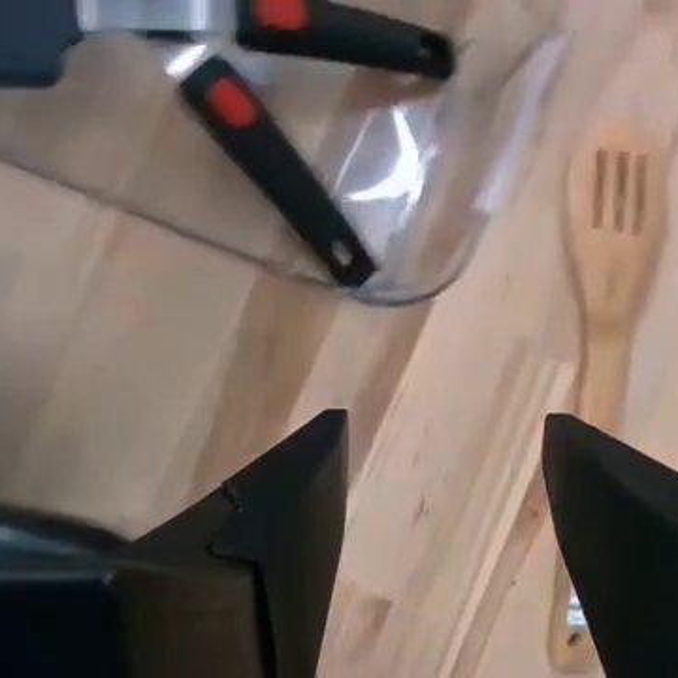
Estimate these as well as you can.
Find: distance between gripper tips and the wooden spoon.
0.277 meters
